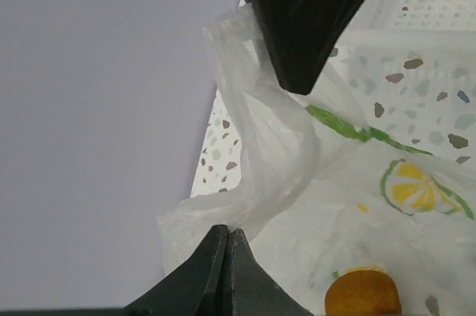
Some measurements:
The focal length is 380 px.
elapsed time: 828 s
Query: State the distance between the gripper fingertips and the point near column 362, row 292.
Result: 23.4 cm.
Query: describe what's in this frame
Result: A wrist-camera view shows black gripper parts at a thin whitish plastic bag with green and yellow printing, with a round orange item near the bottom edge and a speckled surface behind.
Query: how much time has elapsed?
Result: 828 s have elapsed.
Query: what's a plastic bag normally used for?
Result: Holding or carrying things.
